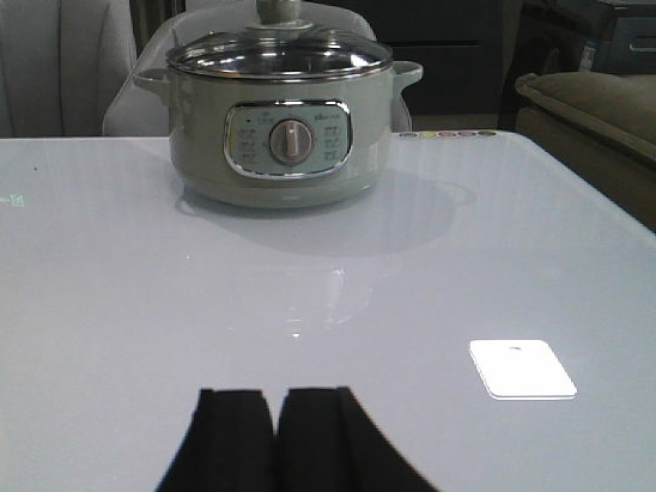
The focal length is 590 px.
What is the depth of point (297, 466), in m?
0.095
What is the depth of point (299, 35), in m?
0.603
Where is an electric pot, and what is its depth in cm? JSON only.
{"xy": [279, 104], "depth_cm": 53.4}
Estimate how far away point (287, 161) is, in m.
0.548
